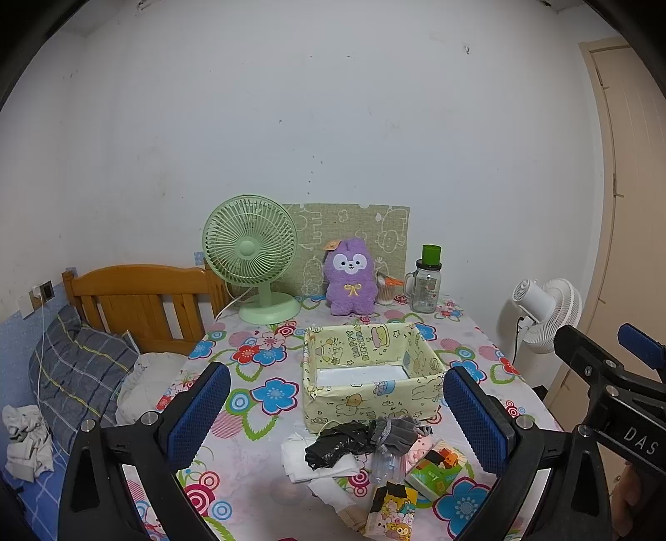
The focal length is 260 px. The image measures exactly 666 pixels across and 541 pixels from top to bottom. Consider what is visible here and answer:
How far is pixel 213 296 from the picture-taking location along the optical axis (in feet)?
2.50

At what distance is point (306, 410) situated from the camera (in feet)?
1.03

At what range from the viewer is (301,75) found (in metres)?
0.56

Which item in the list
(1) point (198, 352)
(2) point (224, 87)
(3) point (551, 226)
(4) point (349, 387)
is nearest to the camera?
(4) point (349, 387)

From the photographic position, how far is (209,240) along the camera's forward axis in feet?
1.69

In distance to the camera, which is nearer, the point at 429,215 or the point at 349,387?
the point at 349,387

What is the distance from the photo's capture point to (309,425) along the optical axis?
0.32 metres

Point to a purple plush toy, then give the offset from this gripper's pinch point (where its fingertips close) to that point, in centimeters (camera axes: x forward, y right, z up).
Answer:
[350, 277], offset (54.7, 3.8, 6.9)

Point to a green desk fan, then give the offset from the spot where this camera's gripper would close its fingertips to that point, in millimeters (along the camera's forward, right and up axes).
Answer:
(254, 258), offset (402, -175, 103)

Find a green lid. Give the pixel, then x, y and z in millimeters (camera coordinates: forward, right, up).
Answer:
(431, 254), at (640, 253, 94)

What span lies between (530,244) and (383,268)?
0.61 m

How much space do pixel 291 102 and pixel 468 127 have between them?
559 millimetres

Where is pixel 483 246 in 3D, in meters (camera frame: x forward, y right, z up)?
(0.773, 0.510, 0.152)

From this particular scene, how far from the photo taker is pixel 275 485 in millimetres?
250

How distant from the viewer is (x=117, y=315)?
77.5cm

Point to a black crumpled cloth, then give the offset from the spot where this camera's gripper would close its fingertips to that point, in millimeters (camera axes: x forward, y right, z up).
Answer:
(337, 447), offset (132, 2, -151)

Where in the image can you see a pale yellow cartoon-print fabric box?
(371, 371)

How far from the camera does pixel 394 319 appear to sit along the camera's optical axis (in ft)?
2.19

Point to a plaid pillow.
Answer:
[79, 371]

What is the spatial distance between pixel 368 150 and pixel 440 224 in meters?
0.32

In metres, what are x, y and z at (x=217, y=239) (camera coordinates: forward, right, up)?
(0.514, -0.260, 0.111)

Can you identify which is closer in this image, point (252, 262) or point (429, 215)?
point (252, 262)

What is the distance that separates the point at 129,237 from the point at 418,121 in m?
1.06
